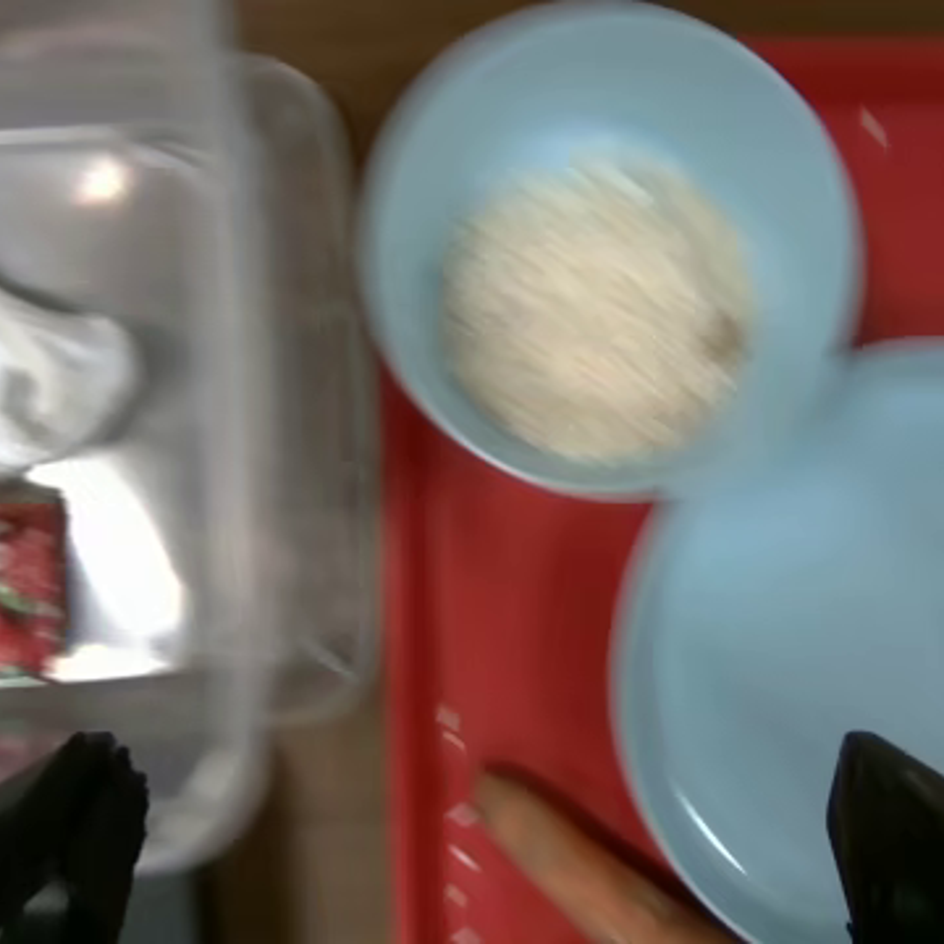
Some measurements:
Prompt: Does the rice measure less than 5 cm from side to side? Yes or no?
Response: No.

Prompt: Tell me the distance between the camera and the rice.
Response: The depth is 24.2 cm.

